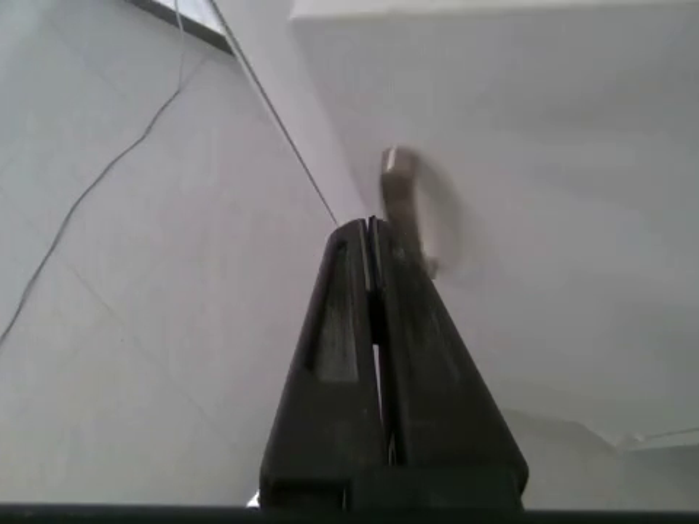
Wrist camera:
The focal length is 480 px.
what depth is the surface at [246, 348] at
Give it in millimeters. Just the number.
989
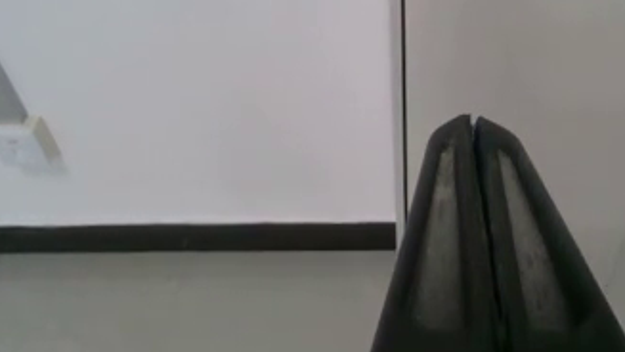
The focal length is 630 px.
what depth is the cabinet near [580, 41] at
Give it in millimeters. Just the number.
494
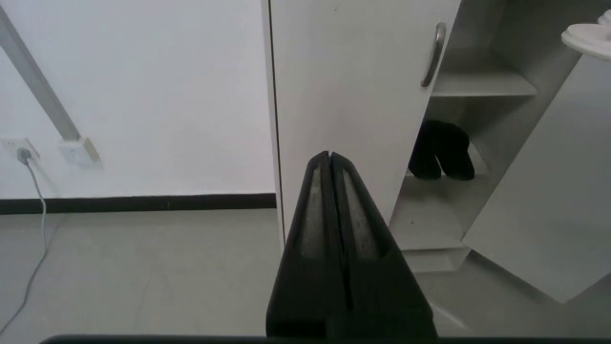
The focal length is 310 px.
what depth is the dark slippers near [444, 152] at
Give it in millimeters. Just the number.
788
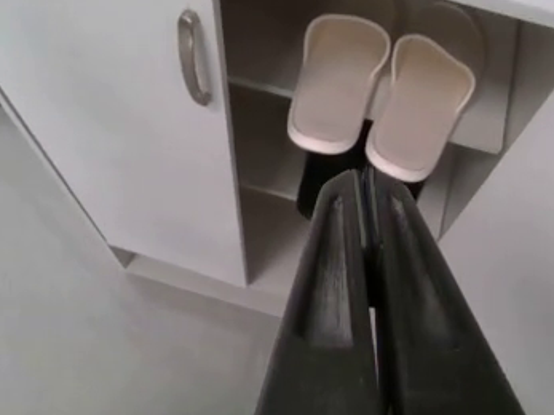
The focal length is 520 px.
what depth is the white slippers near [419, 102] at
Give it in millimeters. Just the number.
557
